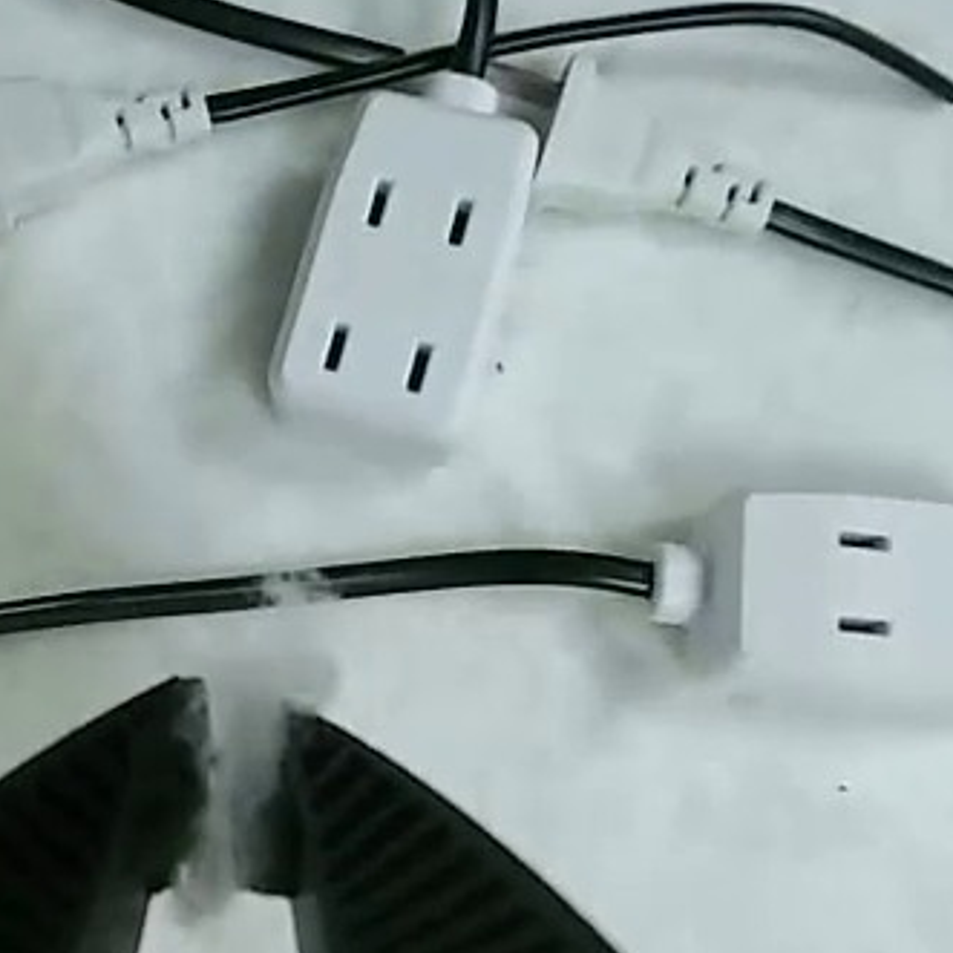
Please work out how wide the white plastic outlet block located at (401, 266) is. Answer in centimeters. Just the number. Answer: 2.8
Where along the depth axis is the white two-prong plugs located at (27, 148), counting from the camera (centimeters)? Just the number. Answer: 20.0
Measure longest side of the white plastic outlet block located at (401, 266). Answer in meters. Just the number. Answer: 0.049
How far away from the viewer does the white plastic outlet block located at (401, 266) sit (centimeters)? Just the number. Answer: 18.2
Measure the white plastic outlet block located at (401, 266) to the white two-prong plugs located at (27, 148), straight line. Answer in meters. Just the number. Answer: 0.063
